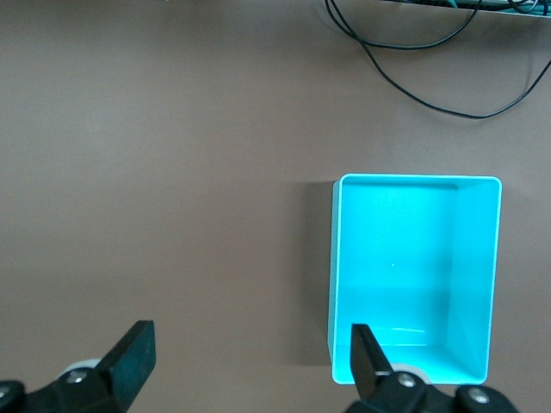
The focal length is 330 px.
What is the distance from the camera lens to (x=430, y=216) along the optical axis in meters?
0.590

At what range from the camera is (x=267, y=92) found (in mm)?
567

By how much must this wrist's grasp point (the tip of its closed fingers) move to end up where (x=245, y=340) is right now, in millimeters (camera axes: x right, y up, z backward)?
(-46, -178, -432)

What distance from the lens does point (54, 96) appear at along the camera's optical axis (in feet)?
1.834

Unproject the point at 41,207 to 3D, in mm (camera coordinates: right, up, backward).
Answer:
(-408, 0, -571)

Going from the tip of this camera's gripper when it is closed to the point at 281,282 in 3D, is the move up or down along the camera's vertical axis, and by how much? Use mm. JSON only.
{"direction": "down", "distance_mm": 73}

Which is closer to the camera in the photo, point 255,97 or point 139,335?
point 139,335

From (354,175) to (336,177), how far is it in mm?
109

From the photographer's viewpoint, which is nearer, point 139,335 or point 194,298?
point 139,335

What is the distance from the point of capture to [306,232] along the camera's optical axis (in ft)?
1.922

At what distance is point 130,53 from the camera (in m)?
0.557

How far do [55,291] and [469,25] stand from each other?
85.6cm

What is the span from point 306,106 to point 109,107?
1.096 feet

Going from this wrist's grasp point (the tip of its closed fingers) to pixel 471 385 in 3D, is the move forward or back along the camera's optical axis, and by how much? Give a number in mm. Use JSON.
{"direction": "back", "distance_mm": 64}

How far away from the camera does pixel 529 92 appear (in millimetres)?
578

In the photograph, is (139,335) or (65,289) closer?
(139,335)

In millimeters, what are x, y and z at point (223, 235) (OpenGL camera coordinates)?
(-94, -48, -582)

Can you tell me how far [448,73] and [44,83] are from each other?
69.0cm

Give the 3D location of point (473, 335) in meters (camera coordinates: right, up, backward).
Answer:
(0.318, -0.206, -0.534)

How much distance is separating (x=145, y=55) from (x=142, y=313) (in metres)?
0.446

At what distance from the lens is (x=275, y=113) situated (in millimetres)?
570

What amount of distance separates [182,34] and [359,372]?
0.587 m

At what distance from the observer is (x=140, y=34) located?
1.820ft

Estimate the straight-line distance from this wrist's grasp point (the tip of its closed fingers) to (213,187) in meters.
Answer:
0.434

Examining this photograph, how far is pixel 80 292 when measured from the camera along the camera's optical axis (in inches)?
22.93
